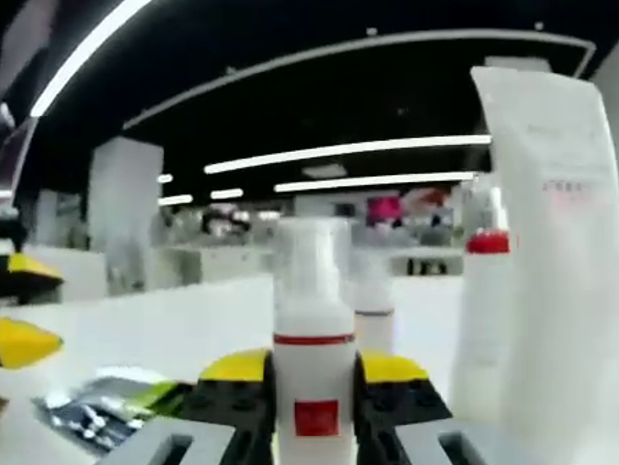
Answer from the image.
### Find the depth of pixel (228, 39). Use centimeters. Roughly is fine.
238 centimetres

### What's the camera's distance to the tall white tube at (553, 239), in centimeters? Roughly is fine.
6 centimetres

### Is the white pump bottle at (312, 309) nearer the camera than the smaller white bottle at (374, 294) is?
yes

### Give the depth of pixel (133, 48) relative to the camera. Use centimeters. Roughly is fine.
228 centimetres

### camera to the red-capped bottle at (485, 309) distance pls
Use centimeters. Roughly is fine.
15 centimetres

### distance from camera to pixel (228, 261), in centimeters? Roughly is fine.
280 centimetres

